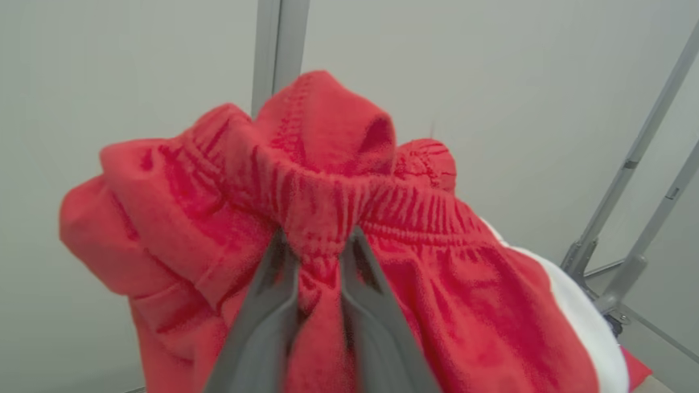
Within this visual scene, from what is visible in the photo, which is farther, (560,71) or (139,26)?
(560,71)

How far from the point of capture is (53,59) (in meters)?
0.404

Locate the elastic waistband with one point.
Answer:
(368, 197)

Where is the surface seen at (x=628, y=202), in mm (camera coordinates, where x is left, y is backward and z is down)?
(-756, -1098, 16)

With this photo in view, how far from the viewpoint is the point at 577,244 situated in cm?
113.3

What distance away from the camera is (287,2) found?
1.628 feet

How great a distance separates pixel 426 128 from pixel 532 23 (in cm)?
24.8

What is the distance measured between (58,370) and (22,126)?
396 millimetres

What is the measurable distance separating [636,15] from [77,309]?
111.0cm

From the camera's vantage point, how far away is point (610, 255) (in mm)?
1174

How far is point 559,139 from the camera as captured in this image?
0.871 meters

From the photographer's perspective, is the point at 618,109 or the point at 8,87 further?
the point at 618,109

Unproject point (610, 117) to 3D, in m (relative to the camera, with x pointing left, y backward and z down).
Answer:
(-0.587, -0.915, -0.177)

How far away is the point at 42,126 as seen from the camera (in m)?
0.426

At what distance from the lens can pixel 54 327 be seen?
538mm

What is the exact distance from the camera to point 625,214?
1.112 m

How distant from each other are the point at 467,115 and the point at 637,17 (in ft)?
1.340

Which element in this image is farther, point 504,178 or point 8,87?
point 504,178
